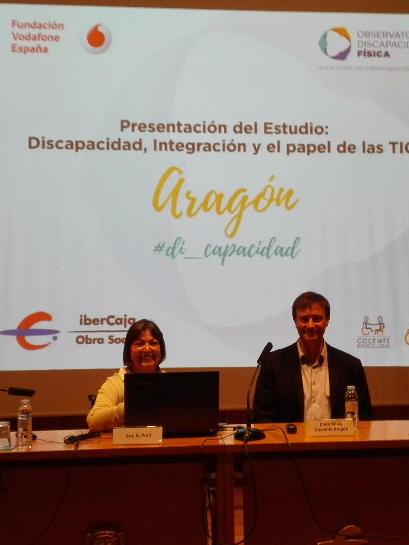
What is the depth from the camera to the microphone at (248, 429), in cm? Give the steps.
Edge pixels: (271, 343), (242, 440)
Real span across the view ≈ 42.2 cm
Apparent span = √((271 - 242)² + (440 - 343)²) = 101 px
Focal length ≈ 720 px
Distance = focal length · real span / apparent span = 720 · 42.2 / 101 = 300.8 cm
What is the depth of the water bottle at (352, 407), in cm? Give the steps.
Edge pixels: (354, 385), (355, 428)
Real span across the view ≈ 19.2 cm
Apparent span = √((355 - 354)² + (428 - 385)²) = 43 px
Distance = focal length · real span / apparent span = 720 · 19.2 / 43 = 321.5 cm
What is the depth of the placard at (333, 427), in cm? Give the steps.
Edge pixels: (306, 428), (355, 427)
Real span across the view ≈ 20.4 cm
Apparent span = √((355 - 306)² + (428 - 427)²) = 49 px
Distance = focal length · real span / apparent span = 720 · 20.4 / 49 = 299.8 cm
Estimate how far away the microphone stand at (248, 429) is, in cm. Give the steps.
Edge pixels: (268, 341), (259, 439)
Real span across the view ≈ 40.7 cm
Apparent span = √((268 - 259)² + (439 - 341)²) = 98 px
Distance = focal length · real span / apparent span = 720 · 40.7 / 98 = 299.0 cm
